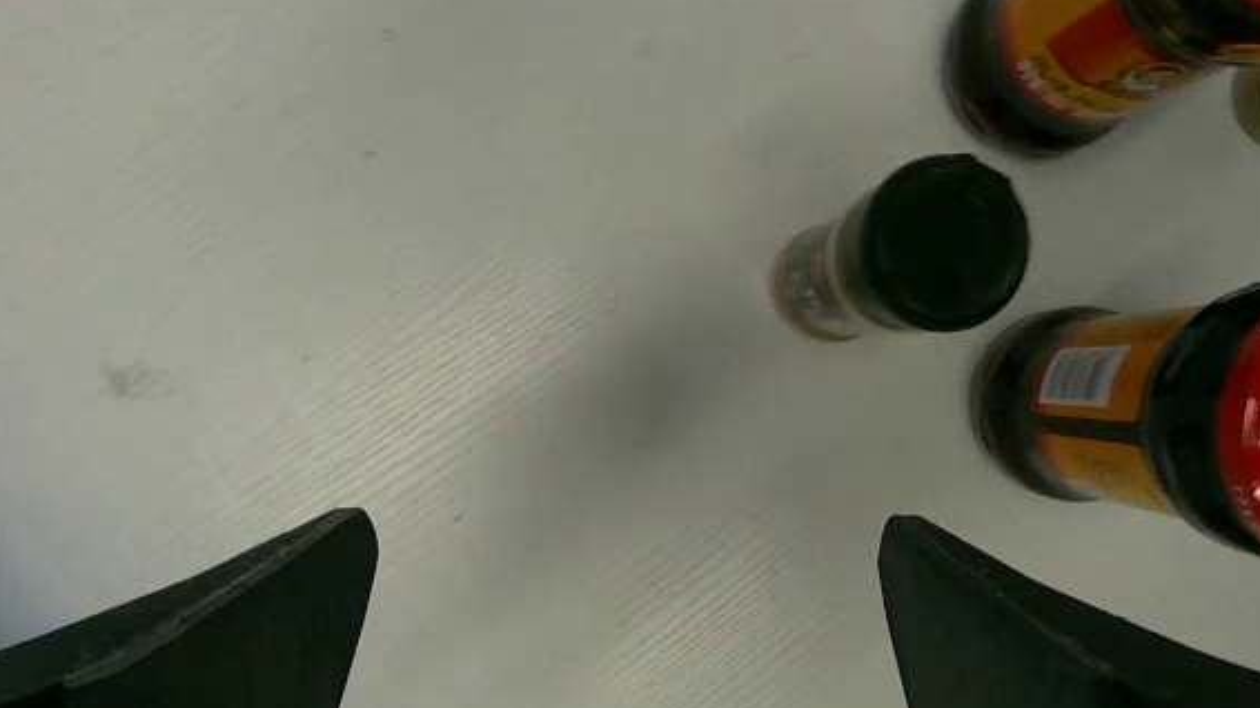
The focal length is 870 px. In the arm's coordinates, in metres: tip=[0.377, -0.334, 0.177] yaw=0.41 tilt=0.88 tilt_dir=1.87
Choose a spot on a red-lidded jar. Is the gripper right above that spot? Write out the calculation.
Red-lidded jar: at (1229, 413)
Spot straight below the gripper: (586, 477)
Error right in the picture ~ 0.127 m
Error up in the picture ~ 0.022 m
Picture right, in the arm's axes = (cos(yaw), sin(yaw)) = (cos(0.41), sin(0.41)) = (0.917, 0.399)
Picture up, in the arm's axes = (-sin(yaw), cos(yaw)) = (-0.399, 0.917)
Move = error right * picture right + error up * picture up = 0.127 * (0.917, 0.399) + 0.022 * (-0.399, 0.917) = (0.108, 0.071) m
Target = tip + move = (0.377, -0.334) + (0.108, 0.071) = (0.485, -0.263) m
Length of the move = sqrt(0.108**2 + 0.071**2) = 0.129 m
Lined up (within 0.02 m)? 0.129 >= 0.02, so no
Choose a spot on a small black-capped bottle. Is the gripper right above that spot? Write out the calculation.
Small black-capped bottle: at (927, 252)
Spot straight below the gripper: (586, 477)
Error right in the picture ~ 0.071 m
Error up in the picture ~ 0.058 m
Picture right, in the arm's axes = (cos(yaw), sin(yaw)) = (cos(0.41), sin(0.41)) = (0.917, 0.399)
Picture up, in the arm's axes = (-sin(yaw), cos(yaw)) = (-0.399, 0.917)
Move = error right * picture right + error up * picture up = 0.071 * (0.917, 0.399) + 0.058 * (-0.399, 0.917) = (0.042, 0.082) m
Target = tip + move = (0.377, -0.334) + (0.042, 0.082) = (0.419, -0.252) m
Length of the move = sqrt(0.042**2 + 0.082**2) = 0.092 m
Lined up (within 0.02 m)? 0.092 >= 0.02, so no
